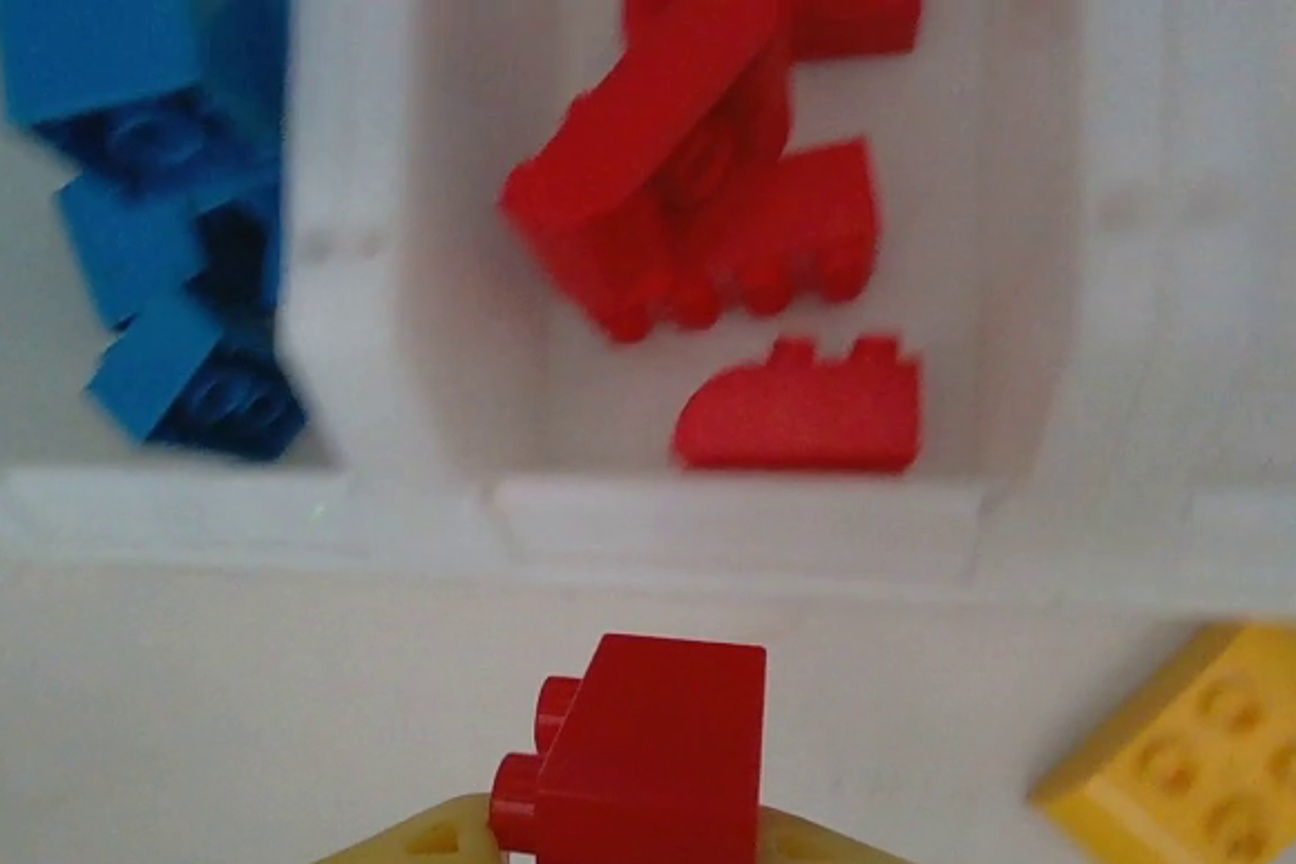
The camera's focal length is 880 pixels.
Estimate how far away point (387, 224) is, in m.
0.14
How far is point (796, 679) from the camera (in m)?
0.20
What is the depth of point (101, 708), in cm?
24.6
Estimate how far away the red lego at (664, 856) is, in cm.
8.2
